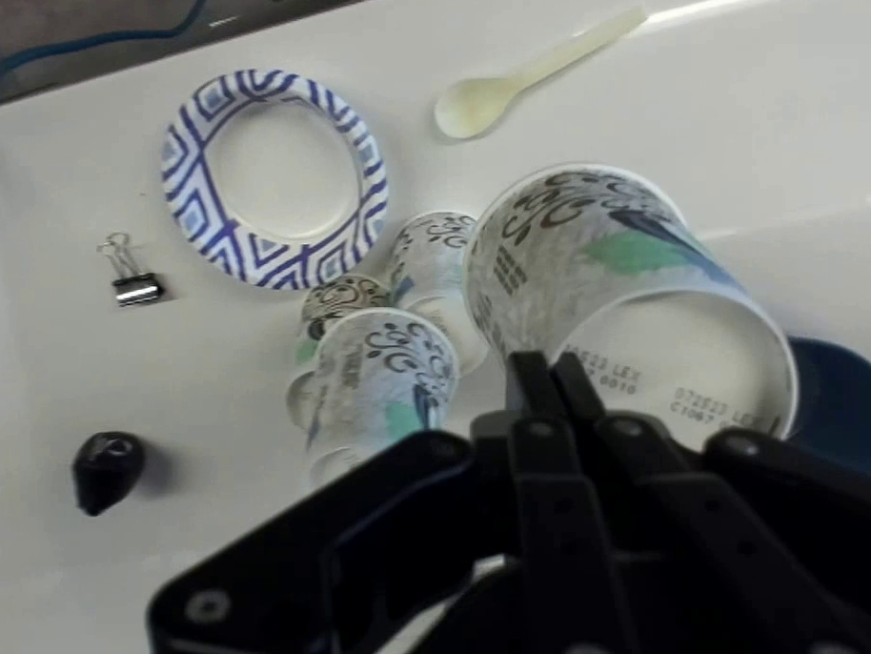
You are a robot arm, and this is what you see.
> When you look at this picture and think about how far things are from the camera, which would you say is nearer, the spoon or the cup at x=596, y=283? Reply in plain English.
The cup is closer to the camera.
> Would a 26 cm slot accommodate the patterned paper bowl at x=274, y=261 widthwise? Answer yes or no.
Yes
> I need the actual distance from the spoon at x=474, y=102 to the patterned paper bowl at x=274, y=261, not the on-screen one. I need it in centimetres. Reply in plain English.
Estimated: 18.1 cm.
